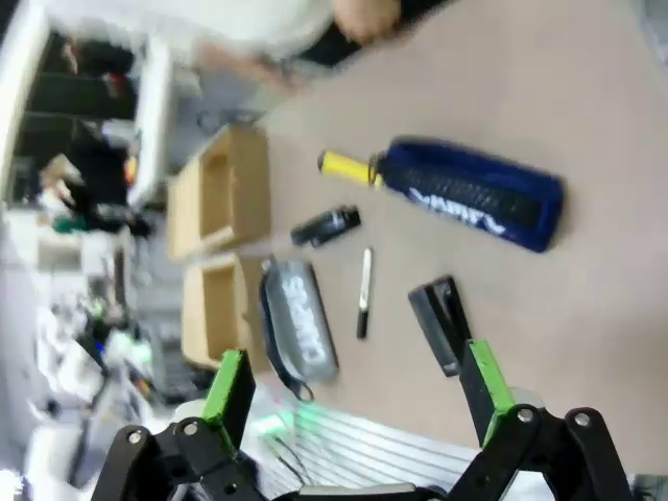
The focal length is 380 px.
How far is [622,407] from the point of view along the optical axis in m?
0.282

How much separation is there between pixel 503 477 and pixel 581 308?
1.086ft

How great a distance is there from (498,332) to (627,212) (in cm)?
19.6

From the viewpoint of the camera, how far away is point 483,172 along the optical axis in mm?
386

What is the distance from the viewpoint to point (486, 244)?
41.4cm

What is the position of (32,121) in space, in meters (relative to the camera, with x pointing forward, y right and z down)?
(3.545, -3.846, -1.757)

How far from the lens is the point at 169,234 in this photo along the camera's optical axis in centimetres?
98.0

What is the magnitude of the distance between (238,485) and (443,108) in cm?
48.2

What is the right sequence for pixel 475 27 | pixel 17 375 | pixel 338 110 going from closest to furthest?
1. pixel 475 27
2. pixel 338 110
3. pixel 17 375

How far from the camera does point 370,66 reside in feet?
1.825

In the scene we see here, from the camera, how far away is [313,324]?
62.1 cm

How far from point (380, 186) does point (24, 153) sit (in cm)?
513.7

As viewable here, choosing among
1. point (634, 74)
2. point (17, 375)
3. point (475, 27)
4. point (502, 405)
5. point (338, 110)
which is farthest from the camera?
point (17, 375)

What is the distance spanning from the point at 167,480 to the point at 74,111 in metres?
5.329

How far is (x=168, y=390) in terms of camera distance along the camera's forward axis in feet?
7.295

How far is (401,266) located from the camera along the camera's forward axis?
51.1 cm

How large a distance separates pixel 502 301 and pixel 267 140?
0.596 metres

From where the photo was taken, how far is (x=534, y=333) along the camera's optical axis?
0.365 metres

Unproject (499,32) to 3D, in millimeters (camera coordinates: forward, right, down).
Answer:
(381, 205, -279)

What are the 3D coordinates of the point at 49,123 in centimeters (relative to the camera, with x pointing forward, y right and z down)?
(370.4, -365.2, -174.0)

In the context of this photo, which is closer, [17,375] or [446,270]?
[446,270]

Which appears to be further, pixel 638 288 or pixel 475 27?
pixel 475 27

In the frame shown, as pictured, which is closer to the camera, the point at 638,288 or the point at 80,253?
the point at 638,288
